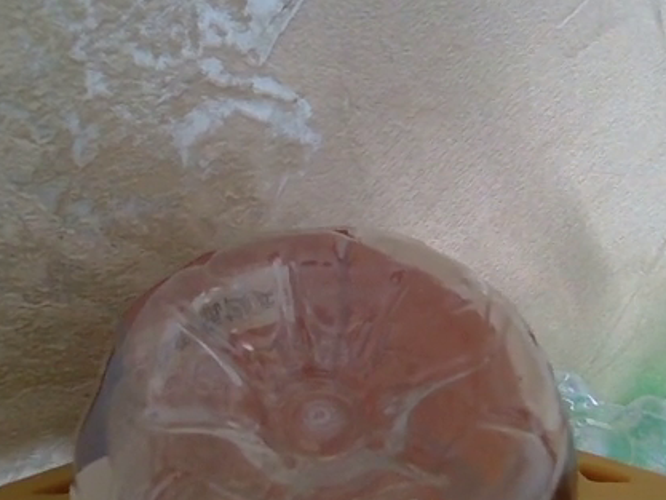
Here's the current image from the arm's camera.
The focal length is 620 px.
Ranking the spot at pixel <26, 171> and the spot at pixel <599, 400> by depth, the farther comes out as the spot at pixel <599, 400>.
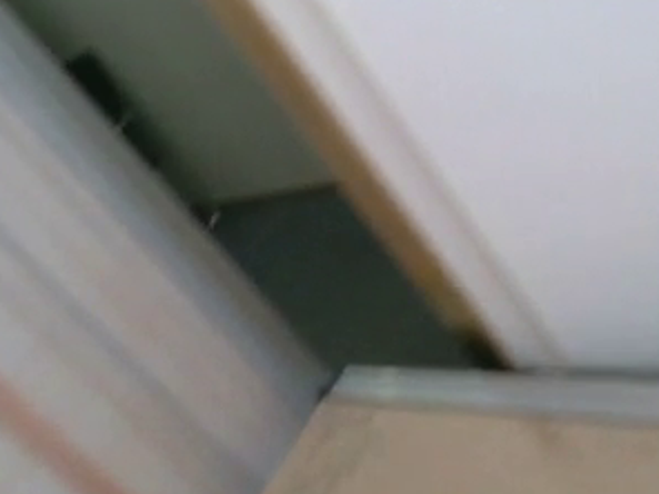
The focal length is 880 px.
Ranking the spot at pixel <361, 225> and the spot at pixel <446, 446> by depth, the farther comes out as the spot at pixel <361, 225>.
